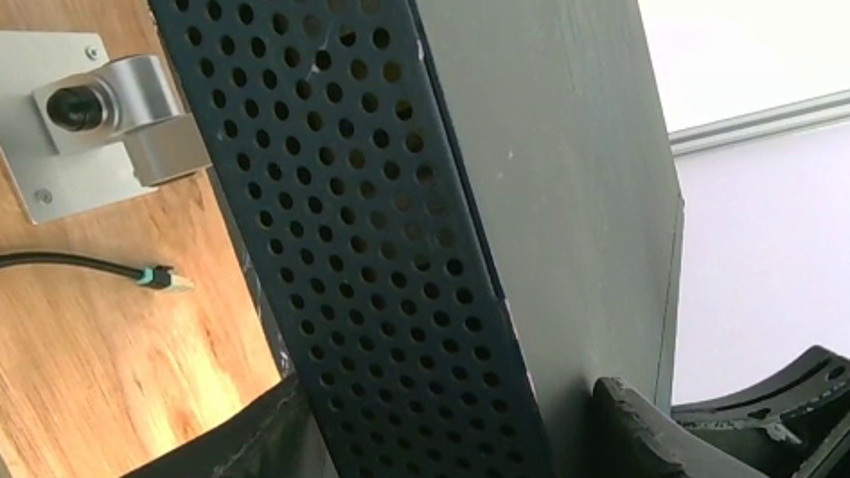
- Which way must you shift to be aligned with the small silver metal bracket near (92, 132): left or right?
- Left for the small silver metal bracket near (92, 132).
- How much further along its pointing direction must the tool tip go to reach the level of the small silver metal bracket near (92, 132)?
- 22.8 cm forward.
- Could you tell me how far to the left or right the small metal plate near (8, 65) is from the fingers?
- Probably 24.4 cm to the left.
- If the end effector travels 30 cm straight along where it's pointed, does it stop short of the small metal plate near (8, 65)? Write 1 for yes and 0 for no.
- 0
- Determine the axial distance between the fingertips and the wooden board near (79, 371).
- Still 13.4 cm.
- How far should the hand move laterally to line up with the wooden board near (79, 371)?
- 21.2 cm to the left or so.
